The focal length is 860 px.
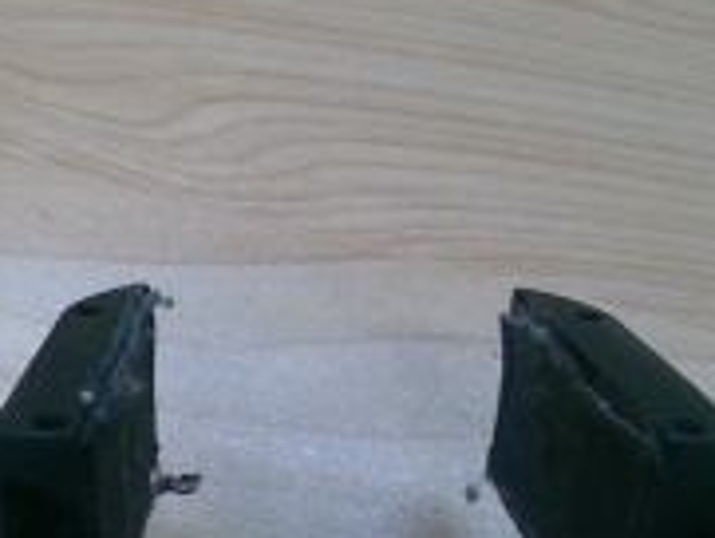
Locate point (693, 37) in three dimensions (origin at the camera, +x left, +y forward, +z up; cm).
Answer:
(-6.7, 18.5, 4.6)

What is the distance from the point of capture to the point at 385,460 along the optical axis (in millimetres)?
125

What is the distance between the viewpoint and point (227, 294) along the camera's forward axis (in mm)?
139

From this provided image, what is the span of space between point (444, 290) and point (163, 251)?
4.7cm

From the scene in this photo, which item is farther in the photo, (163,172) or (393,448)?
(163,172)

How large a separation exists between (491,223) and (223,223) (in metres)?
0.046

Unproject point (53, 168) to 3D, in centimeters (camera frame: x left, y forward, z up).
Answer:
(5.5, 15.2, 1.8)

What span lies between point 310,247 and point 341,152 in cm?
2.3

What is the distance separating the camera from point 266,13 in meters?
0.181

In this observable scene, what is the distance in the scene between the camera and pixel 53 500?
0.228 feet

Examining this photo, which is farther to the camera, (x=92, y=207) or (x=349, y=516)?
(x=92, y=207)

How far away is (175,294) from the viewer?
13.9 cm

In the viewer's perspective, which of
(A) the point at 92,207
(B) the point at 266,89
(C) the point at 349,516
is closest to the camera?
(C) the point at 349,516

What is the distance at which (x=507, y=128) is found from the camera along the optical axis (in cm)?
16.6

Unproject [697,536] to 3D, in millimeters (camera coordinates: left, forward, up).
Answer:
(-28, 75, -23)

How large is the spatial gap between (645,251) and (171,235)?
3.17 inches

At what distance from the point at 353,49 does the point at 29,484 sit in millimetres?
126

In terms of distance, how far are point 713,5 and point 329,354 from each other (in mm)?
117

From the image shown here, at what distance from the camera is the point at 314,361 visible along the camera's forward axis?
0.439 ft

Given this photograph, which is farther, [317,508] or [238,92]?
[238,92]

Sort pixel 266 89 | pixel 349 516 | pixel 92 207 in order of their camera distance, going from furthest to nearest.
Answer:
pixel 266 89 → pixel 92 207 → pixel 349 516

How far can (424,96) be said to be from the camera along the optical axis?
6.67 inches

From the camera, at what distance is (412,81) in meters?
0.172
